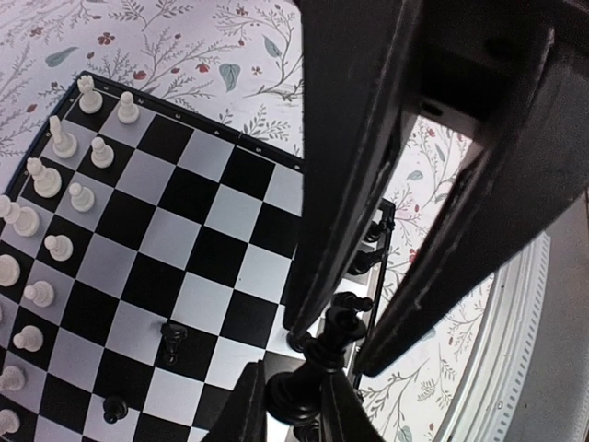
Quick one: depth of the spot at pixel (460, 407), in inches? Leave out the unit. 9.8
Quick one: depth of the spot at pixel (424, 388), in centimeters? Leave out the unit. 24.2
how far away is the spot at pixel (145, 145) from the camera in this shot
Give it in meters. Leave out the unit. 0.196
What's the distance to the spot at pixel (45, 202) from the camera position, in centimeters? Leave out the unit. 16.0
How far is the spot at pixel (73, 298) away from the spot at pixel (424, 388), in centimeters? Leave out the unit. 28.9
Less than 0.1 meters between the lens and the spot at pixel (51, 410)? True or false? False
